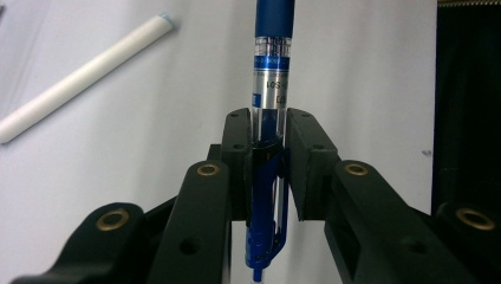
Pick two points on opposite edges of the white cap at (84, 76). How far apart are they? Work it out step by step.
True size ≈ 1.2 cm
Edge pixels: (79, 68), (90, 84)
Size in pixels = sqrt((90 - 79)^2 + (84 - 68)^2) = 19 px
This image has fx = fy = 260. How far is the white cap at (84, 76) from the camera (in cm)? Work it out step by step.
Depth = focal length * true size / size in pixels = 260 * 1.2 / 19 = 16.4 cm
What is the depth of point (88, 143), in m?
0.171
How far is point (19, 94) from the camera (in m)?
0.186
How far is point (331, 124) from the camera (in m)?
0.159
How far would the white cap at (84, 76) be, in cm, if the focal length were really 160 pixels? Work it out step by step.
Depth = focal length * true size / size in pixels = 160 * 1.2 / 19 = 10.1 cm
